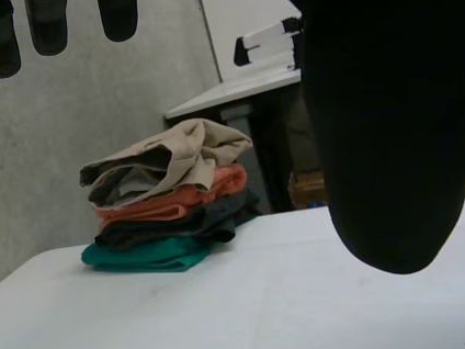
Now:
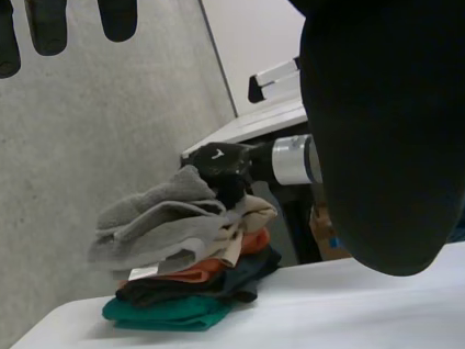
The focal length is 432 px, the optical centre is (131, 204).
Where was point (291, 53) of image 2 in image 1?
[278, 18]
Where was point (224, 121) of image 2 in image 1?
[208, 85]
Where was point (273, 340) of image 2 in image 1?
[249, 278]
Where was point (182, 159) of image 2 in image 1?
[165, 119]
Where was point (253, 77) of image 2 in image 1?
[240, 39]
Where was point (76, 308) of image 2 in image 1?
[55, 255]
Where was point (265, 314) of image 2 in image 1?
[243, 256]
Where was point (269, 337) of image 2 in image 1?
[245, 275]
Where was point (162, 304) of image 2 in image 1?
[142, 246]
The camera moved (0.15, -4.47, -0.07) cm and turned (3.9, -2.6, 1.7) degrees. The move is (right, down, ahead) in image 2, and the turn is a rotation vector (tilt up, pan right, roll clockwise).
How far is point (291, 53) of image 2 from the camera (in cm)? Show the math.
In image 1: (278, 18)
Lens distortion: small
With the camera's turn undone = (278, 18) rotated by (-3.9, 2.6, -1.7) degrees = (291, 45)
Shift in y = 45 - 53 = -8 px, too small to triangulate
Depth by eye ~ 233.6 cm
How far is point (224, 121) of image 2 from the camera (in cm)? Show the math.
In image 1: (208, 85)
Lens distortion: small
With the camera's turn undone = (208, 85) rotated by (-3.9, 2.6, -1.7) degrees = (224, 113)
Shift in y = 113 - 121 = -8 px, too small to triangulate
Depth by eye ~ 247.5 cm
